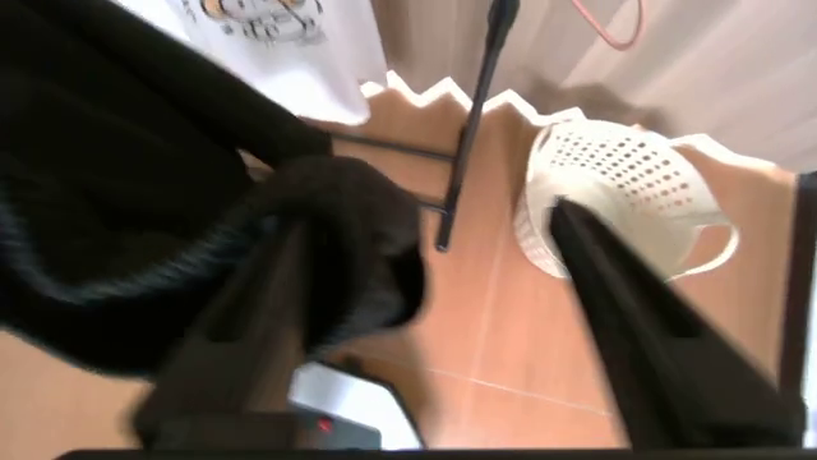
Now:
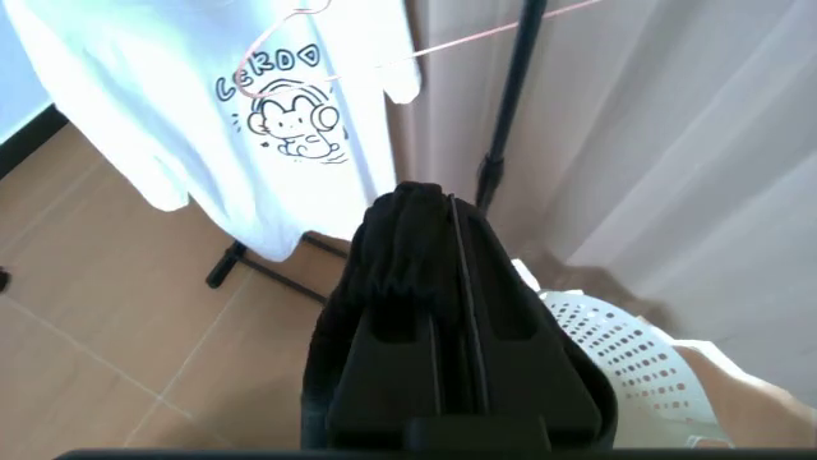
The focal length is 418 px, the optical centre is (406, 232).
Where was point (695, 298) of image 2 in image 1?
[693, 96]
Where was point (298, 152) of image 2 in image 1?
[268, 36]
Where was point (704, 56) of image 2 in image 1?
out of view
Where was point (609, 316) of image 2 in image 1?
[610, 135]
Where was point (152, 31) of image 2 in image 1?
out of view
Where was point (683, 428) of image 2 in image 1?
[687, 221]
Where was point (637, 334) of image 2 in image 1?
[641, 146]
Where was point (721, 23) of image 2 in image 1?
out of view
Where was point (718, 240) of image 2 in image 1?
[726, 30]
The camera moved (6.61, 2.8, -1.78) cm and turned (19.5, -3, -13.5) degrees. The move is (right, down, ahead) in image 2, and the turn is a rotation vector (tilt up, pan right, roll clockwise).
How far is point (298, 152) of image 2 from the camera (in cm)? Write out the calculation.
In image 1: (268, 36)
Lens distortion: small
Corrected for the turn = (268, 36) rotated by (-19.5, 3, 13.5) degrees = (332, 170)
Parallax in x = 332 - 298 = 34 px
Pixels from centre = 332 - 406 = -74 px
Depth = (focal length * move right - pixels from centre * move ahead) / parallax = (418 * 6.61 - (-74) * (-1.78)) / 34 = (2762.98 - 131.72) / 34 = 2631.26 / 34 = 77.4 cm
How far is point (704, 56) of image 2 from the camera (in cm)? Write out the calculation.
In image 1: out of view, so can't triangulate
Depth by eye ~ 55.7 cm
